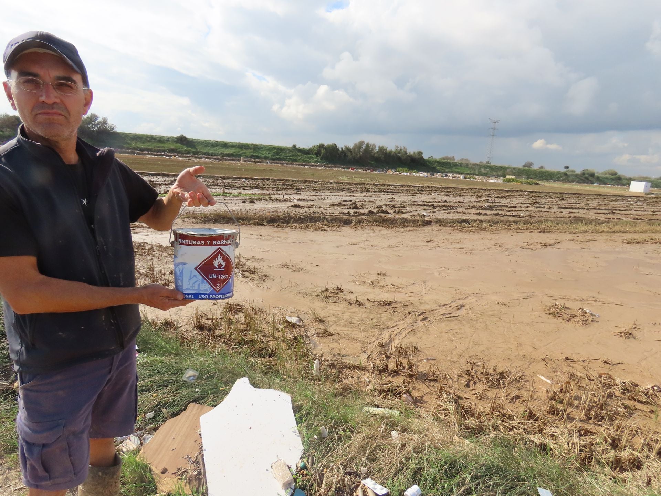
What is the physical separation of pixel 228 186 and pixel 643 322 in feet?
56.2

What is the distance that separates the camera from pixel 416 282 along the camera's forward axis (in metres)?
7.51

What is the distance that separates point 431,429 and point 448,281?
201 inches

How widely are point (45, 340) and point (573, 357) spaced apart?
5.41 metres

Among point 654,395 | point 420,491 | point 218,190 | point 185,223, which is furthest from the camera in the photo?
point 218,190

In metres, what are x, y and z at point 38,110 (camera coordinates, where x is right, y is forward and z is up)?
(-1.16, 1.57, 0.54)

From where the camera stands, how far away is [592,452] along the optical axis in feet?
10.3

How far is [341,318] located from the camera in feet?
18.6

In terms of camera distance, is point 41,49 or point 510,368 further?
point 510,368

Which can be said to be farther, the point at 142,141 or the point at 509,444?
the point at 142,141

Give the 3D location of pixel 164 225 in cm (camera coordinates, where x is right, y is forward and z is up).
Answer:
(-96, 229, 13)

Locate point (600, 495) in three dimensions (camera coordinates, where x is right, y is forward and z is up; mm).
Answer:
(1637, 2404, -1503)

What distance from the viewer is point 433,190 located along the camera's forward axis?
2727 cm

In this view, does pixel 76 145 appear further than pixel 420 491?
No

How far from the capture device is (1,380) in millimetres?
3217

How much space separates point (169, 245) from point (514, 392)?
720 cm

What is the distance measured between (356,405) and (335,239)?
24.1 feet

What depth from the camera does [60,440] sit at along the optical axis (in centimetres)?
168

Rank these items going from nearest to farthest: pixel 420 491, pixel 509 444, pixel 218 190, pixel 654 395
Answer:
pixel 420 491 → pixel 509 444 → pixel 654 395 → pixel 218 190

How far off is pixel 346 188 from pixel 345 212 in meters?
9.46

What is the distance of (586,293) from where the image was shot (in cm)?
732

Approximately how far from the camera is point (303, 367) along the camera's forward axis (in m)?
3.93

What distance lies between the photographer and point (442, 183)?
3703 centimetres
